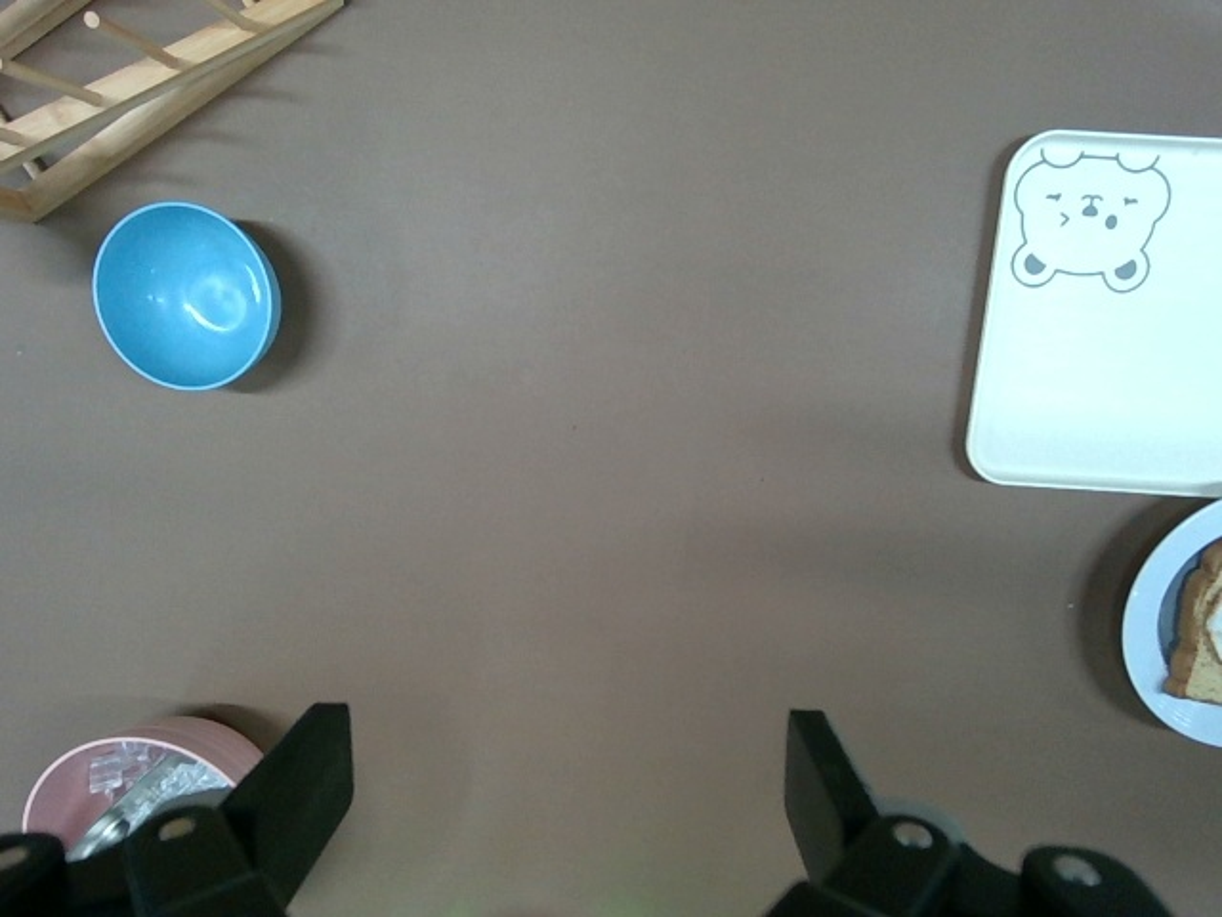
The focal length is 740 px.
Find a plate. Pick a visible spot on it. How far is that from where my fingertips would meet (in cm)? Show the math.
Where the fingertips would meet: pixel (570, 747), depth: about 16.4 cm
Plate: pixel (1096, 390), depth: about 58.0 cm
Forward = object depth - fingertip depth = 58.0 - 16.4 = 41.6 cm
Right of the fingertips: about 38.9 cm
Down from the fingertips: about -12.3 cm
Straight-line distance = sqrt(forward^2 + right^2 + down^2) = sqrt(41.6^2 + 38.9^2 + (-12.3)^2) = 58.3 cm
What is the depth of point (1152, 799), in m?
0.642
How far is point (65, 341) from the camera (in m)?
0.600
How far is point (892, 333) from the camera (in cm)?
57.9
